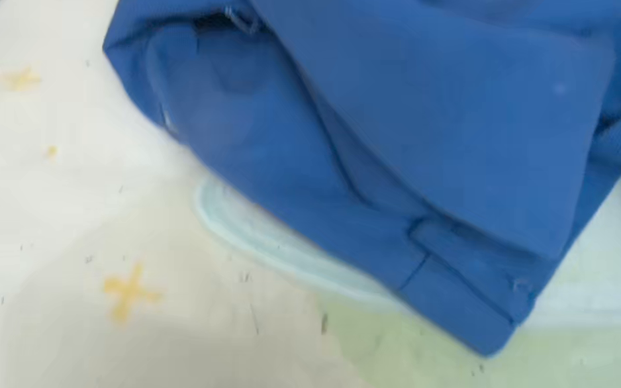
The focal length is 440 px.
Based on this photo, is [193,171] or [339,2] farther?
[193,171]

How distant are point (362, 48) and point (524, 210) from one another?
7.7 cm

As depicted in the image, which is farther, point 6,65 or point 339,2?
point 6,65

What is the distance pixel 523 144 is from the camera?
162 millimetres

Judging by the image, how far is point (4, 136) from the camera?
204mm

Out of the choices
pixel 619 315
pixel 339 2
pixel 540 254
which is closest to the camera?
pixel 339 2

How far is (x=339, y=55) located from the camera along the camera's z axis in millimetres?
159

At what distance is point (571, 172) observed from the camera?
0.172 meters

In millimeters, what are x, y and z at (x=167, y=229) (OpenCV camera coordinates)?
(-64, 15, 191)

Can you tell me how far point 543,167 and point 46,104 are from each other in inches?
8.93

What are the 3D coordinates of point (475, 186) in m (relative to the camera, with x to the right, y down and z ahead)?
(0.054, -0.002, 0.164)

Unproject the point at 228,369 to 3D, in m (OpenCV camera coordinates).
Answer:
(-0.032, 0.062, 0.164)

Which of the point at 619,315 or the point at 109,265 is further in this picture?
the point at 619,315

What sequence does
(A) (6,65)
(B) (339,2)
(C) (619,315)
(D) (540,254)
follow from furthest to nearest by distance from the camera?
1. (A) (6,65)
2. (C) (619,315)
3. (D) (540,254)
4. (B) (339,2)

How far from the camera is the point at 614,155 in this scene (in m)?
0.215

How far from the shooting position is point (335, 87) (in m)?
0.163

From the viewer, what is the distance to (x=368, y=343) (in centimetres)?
17.9

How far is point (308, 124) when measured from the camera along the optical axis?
18.3cm

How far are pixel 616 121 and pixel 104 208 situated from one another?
0.742 ft

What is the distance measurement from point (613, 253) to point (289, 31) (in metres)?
0.170

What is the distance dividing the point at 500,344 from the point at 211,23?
0.174m

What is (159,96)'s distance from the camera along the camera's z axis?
0.200m
